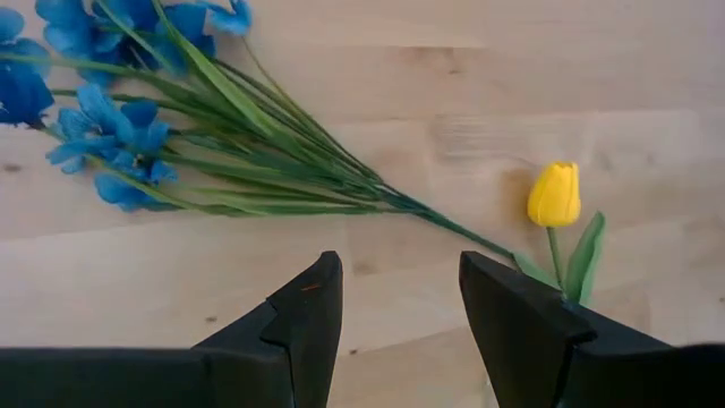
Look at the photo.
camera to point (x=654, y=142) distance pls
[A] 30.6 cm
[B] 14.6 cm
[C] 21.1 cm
A

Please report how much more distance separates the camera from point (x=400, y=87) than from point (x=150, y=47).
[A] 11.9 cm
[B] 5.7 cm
B

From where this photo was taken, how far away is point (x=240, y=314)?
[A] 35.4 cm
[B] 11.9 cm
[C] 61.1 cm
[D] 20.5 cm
D

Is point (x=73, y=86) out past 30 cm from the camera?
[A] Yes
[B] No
B

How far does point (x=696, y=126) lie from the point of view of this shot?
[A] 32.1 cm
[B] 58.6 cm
A

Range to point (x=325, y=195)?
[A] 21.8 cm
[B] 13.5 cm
A

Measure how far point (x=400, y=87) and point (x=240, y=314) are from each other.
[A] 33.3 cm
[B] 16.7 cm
B

